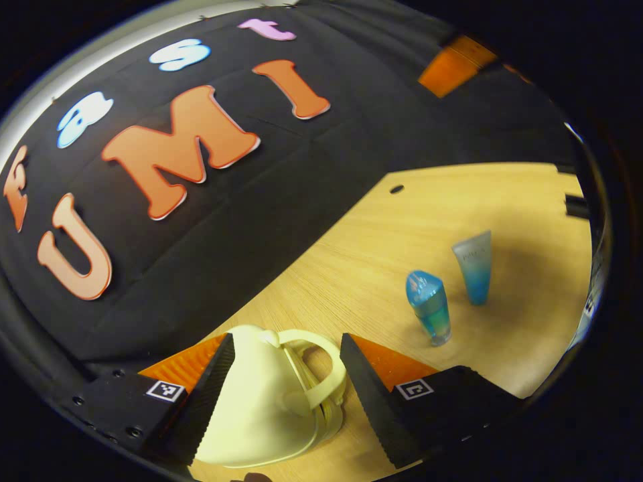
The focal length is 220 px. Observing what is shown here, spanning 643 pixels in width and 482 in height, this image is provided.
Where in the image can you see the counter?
[367,254]

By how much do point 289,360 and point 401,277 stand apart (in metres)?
0.319

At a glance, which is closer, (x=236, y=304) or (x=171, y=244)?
(x=171, y=244)

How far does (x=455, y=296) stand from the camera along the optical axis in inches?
13.07

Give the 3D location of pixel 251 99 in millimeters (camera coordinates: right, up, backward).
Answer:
(-207, 546, -545)

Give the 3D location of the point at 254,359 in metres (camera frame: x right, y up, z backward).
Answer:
(-0.088, -0.191, -0.250)

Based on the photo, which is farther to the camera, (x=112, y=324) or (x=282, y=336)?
(x=112, y=324)

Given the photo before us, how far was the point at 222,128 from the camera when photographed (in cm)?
52.2

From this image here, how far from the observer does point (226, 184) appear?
1.909ft

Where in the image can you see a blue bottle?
(429, 307)

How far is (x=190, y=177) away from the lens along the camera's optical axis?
0.514 metres

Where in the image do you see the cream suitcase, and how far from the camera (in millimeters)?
(260, 402), 180 millimeters

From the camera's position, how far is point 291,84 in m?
0.589

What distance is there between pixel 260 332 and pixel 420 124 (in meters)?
0.818

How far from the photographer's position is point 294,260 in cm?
75.4

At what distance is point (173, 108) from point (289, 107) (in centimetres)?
39.2

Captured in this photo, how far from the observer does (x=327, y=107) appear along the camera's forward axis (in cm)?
66.8

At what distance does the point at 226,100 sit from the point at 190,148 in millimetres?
226

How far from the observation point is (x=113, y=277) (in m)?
0.447
